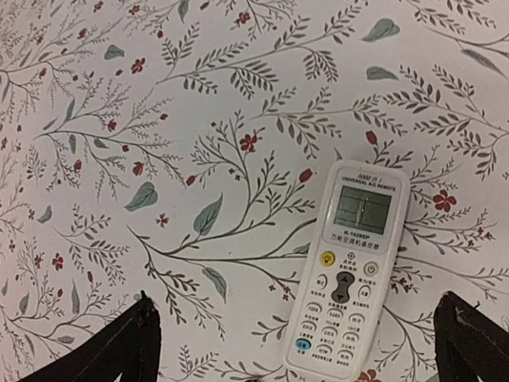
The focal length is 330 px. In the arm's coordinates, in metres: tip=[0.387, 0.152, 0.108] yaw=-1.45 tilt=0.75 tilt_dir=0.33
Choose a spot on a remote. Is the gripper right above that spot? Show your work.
Remote: at (344, 286)
Where the gripper would land: (324, 285)
Offset right in the picture ≈ 0.011 m
Offset up in the picture ≈ 0.000 m
Picture right, in the arm's axes = (cos(yaw), sin(yaw)) = (cos(-1.45), sin(-1.45)) = (0.121, -0.993)
Picture up, in the arm's axes = (-sin(yaw), cos(yaw)) = (0.993, 0.121)
Move = offset right × picture right + offset up × picture up = 0.011 × (0.121, -0.993) + 0.000 × (0.993, 0.121) = (0.001, -0.011) m
Target = tip + move = (0.387, 0.152) + (0.001, -0.011) = (0.388, 0.141) m
Distance to move = √(0.001² + (-0.011)²) = 0.011 m
Lined up (within 0.02 m)? 0.011 < 0.02, so yes
